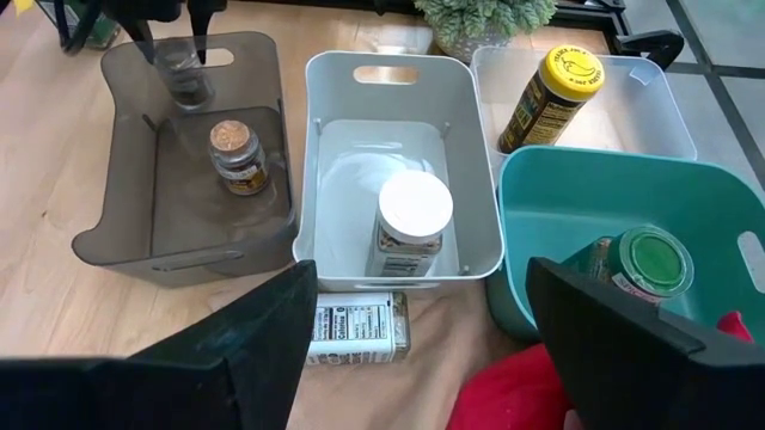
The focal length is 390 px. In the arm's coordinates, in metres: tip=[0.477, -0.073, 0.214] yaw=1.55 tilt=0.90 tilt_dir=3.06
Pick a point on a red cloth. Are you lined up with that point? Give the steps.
Red cloth: pixel (514, 394)
Spot straight below the gripper: (374, 383)
Offset right in the picture ≈ 0.093 m
Offset up in the picture ≈ -0.010 m
Picture right, in the arm's axes = (cos(yaw), sin(yaw)) = (cos(1.55), sin(1.55)) = (0.021, 1.000)
Picture up, in the arm's axes = (-sin(yaw), cos(yaw)) = (-1.000, 0.021)
Move = offset right * picture right + offset up * picture up = 0.093 * (0.021, 1.000) + (-0.010) * (-1.000, 0.021) = (0.012, 0.093) m
Target = tip + move = (0.477, -0.073) + (0.012, 0.093) = (0.489, 0.020) m
Length of the move = sqrt(0.012^2 + 0.093^2) = 0.094 m
Lined up (within 0.02 m)? 0.094 >= 0.02, so no
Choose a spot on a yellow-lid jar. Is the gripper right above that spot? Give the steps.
Yellow-lid jar: pixel (549, 97)
Spot straight below the gripper: (374, 383)
Offset right in the picture ≈ 0.132 m
Offset up in the picture ≈ 0.201 m
Picture right, in the arm's axes = (cos(yaw), sin(yaw)) = (cos(1.55), sin(1.55)) = (0.021, 1.000)
Picture up, in the arm's axes = (-sin(yaw), cos(yaw)) = (-1.000, 0.021)
Move = offset right * picture right + offset up * picture up = 0.132 * (0.021, 1.000) + 0.201 * (-1.000, 0.021) = (-0.198, 0.136) m
Target = tip + move = (0.477, -0.073) + (-0.198, 0.136) = (0.279, 0.063) m
Length of the move = sqrt((-0.198)^2 + 0.136^2) = 0.240 m
Lined up (within 0.02 m)? 0.240 >= 0.02, so no
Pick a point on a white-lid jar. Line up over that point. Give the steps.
White-lid jar: pixel (411, 225)
Spot straight below the gripper: (374, 383)
Offset right in the picture ≈ 0.014 m
Offset up in the picture ≈ 0.072 m
Picture right, in the arm's axes = (cos(yaw), sin(yaw)) = (cos(1.55), sin(1.55)) = (0.021, 1.000)
Picture up, in the arm's axes = (-sin(yaw), cos(yaw)) = (-1.000, 0.021)
Move = offset right * picture right + offset up * picture up = 0.014 * (0.021, 1.000) + 0.072 * (-1.000, 0.021) = (-0.072, 0.016) m
Target = tip + move = (0.477, -0.073) + (-0.072, 0.016) = (0.405, -0.057) m
Length of the move = sqrt((-0.072)^2 + 0.016^2) = 0.074 m
Lined up already (within 0.02 m)? 0.074 >= 0.02, so no
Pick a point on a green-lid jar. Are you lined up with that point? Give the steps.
Green-lid jar: pixel (647, 265)
Spot straight below the gripper: (374, 383)
Offset right in the picture ≈ 0.154 m
Offset up in the picture ≈ 0.052 m
Picture right, in the arm's axes = (cos(yaw), sin(yaw)) = (cos(1.55), sin(1.55)) = (0.021, 1.000)
Picture up, in the arm's axes = (-sin(yaw), cos(yaw)) = (-1.000, 0.021)
Move = offset right * picture right + offset up * picture up = 0.154 * (0.021, 1.000) + 0.052 * (-1.000, 0.021) = (-0.049, 0.155) m
Target = tip + move = (0.477, -0.073) + (-0.049, 0.155) = (0.428, 0.082) m
Length of the move = sqrt((-0.049)^2 + 0.155^2) = 0.163 m
Lined up (within 0.02 m)? 0.163 >= 0.02, so no
